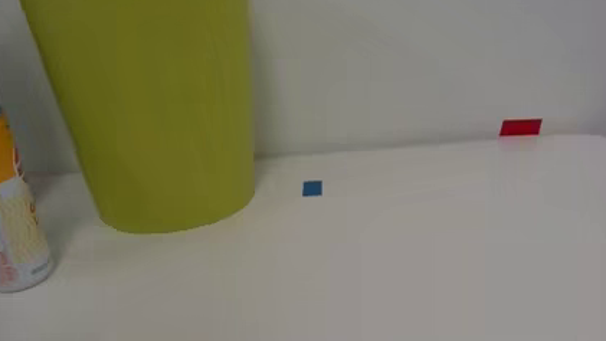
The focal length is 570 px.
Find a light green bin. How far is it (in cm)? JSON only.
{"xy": [151, 78], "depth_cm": 43.4}
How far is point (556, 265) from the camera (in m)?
0.399
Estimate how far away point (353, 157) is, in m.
0.637
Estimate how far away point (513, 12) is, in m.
0.583
